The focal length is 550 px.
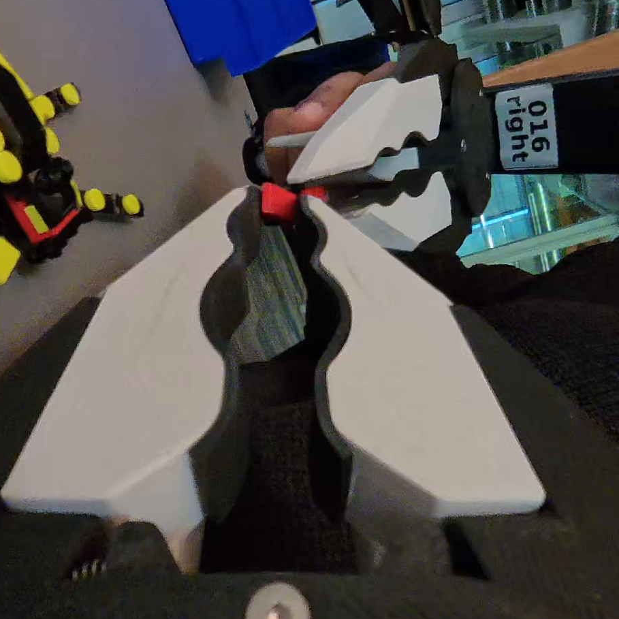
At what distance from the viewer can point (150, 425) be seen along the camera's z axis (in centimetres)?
7.4

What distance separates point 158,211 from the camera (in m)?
0.267

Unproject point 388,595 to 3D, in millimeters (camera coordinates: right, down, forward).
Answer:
(7, 26, 56)

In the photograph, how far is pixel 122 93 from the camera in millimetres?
259

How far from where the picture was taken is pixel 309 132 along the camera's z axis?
0.649 feet

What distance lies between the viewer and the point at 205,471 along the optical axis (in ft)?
0.235

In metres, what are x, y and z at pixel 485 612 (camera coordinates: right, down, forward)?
(0.016, 0.027, 0.055)

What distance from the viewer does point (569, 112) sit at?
0.242 metres

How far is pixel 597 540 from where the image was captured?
0.065 metres

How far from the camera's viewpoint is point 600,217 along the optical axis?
4232 mm

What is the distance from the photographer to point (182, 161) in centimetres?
32.3
